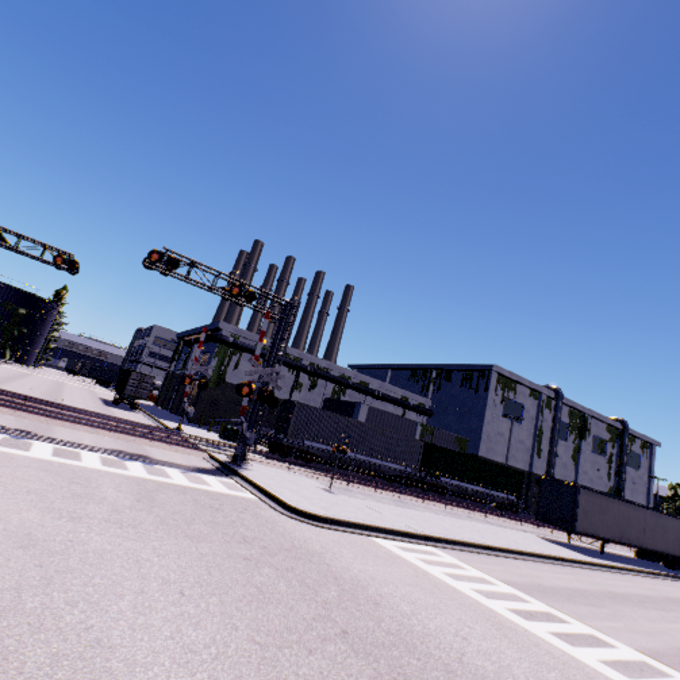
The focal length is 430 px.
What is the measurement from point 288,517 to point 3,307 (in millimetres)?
80985

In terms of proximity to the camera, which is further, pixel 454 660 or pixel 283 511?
pixel 283 511

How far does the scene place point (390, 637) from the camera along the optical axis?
23.4ft

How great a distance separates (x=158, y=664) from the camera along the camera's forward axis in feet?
15.5

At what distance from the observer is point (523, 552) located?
1954 centimetres

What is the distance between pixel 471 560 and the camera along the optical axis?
50.7 ft

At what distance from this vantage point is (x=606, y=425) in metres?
66.3

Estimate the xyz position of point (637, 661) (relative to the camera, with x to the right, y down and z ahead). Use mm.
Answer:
(6187, 6692, 9597)

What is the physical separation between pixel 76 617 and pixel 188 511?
613cm

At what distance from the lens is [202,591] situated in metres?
6.77

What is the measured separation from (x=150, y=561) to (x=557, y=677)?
6.90 m

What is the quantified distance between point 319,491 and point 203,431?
19.7m

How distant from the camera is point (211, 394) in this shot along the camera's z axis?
4537 centimetres

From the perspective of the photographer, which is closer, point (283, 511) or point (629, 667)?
point (629, 667)

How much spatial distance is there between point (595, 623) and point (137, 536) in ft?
37.5

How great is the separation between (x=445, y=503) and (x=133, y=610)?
2955 cm

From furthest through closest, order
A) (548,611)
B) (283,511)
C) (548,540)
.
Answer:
(548,540)
(283,511)
(548,611)

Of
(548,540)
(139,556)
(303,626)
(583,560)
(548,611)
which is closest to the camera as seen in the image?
(303,626)

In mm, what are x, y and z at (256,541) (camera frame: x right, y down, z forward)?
(-1930, 4609, 10224)

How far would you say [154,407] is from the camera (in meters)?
55.2

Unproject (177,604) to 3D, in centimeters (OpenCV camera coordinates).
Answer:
(-222, 360, 612)

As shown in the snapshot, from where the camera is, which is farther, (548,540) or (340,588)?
(548,540)

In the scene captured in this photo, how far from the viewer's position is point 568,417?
61.3 meters
